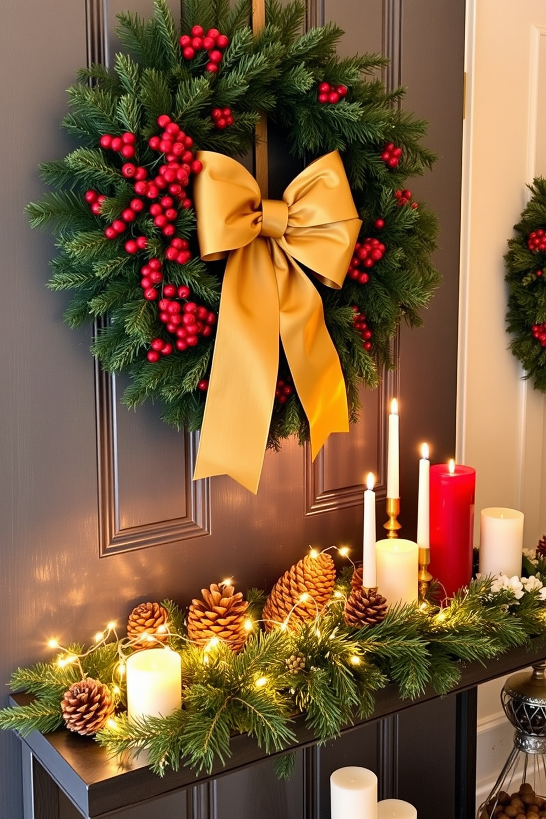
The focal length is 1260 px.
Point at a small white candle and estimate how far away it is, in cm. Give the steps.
Location: (369, 535)
Edges: (369, 588), (370, 471)
Size in the image = sqrt((370 - 369)**2 + (588 - 471)**2) = 117 px
Physical size ~ 14.1 cm
Depth = focal length * physical size / size in the image = 1260 * 14.1 / 117 = 151.8 cm
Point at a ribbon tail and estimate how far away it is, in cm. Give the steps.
Location: (242, 369)
Edges: (233, 478), (257, 239)
Size in the image = sqrt((257 - 233)**2 + (478 - 239)**2) = 240 px
Physical size ~ 27.5 cm
Depth = focal length * physical size / size in the image = 1260 * 27.5 / 240 = 144.4 cm
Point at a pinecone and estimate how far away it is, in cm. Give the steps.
Location: (300, 585)
Edges: (265, 629), (332, 560)
Size in the image = sqrt((332 - 265)**2 + (629 - 560)**2) = 96 px
Physical size ~ 11.9 cm
Depth = focal length * physical size / size in the image = 1260 * 11.9 / 96 = 156.2 cm
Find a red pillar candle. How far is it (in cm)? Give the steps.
Location: (451, 525)
Edges: (451, 461), (451, 595)
Size in the image = 595 - 461 = 134 px
Physical size ~ 17.5 cm
Depth = focal length * physical size / size in the image = 1260 * 17.5 / 134 = 164.6 cm
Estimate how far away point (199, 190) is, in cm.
140.1
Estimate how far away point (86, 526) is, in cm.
147.6
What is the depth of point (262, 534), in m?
1.63
